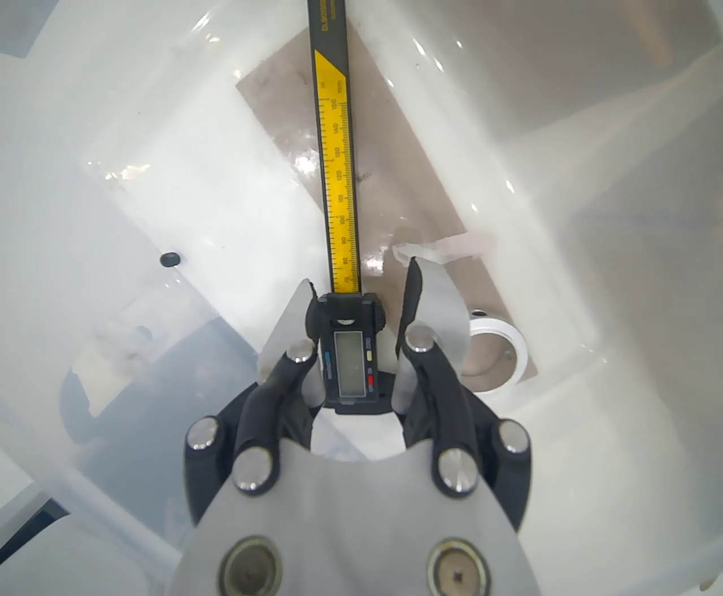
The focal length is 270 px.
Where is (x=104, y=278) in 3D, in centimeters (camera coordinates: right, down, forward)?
(-15.2, -0.5, 15.1)

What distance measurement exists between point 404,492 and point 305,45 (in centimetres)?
16.7

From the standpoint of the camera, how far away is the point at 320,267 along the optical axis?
14.5 centimetres

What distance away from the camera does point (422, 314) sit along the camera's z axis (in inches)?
3.63

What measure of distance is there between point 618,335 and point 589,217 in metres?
0.075

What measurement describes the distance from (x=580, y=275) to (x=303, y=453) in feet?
0.524

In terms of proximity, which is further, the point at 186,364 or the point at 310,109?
the point at 186,364

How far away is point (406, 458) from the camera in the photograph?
0.060 m

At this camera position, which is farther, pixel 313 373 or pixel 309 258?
pixel 309 258

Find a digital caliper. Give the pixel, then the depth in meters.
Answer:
[339, 168], 0.120 meters

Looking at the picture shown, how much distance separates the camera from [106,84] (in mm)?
122

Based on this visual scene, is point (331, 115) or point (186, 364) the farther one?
point (186, 364)

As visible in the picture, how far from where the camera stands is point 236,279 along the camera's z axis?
5.86 inches

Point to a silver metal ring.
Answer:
(497, 353)

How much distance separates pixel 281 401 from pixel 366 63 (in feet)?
0.461

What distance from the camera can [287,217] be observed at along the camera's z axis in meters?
0.138

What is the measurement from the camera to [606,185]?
5.06 inches

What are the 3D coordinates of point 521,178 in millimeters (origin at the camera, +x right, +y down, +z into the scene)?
(78, -53, 129)

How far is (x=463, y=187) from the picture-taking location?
131 millimetres
